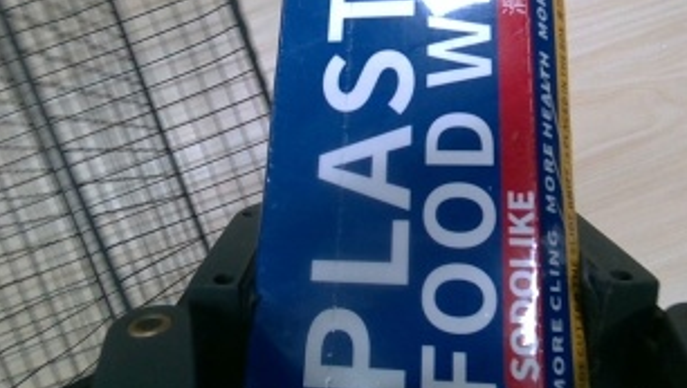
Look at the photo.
The camera is separated from the surface at (504, 386) by 67mm.
The camera is separated from the surface at (115, 68) by 308mm.
The camera is separated from the surface at (411, 348) by 71mm.
The camera is separated from the surface at (394, 220) by 76mm.
The camera is separated from the surface at (165, 61) by 308mm.
The camera is separated from the surface at (605, 81) by 315mm.
The estimated depth of the surface at (257, 3) from the camera is 308mm.
